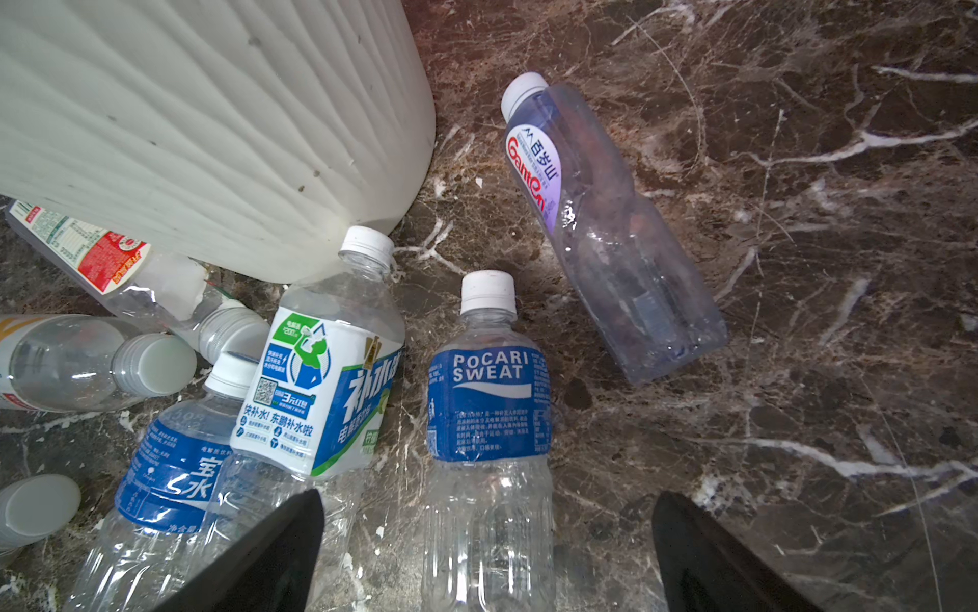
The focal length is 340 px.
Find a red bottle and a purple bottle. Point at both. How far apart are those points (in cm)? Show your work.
Red bottle: at (89, 249), depth ≈ 23.2 cm
Purple bottle: at (609, 227), depth ≈ 16.8 cm
Gap across the image ≈ 32.8 cm
Depth gap = 23.2 - 16.8 = 6.4 cm
Straight-line distance = √(gap across the image² + depth gap²) = √(32.8² + 6.4²) = 33.4 cm
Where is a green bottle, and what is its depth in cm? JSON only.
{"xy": [322, 381], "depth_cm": 17.3}
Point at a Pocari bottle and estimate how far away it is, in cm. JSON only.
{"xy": [489, 403], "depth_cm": 15.3}
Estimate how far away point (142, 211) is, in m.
0.155
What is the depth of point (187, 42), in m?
0.113
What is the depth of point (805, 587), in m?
0.163
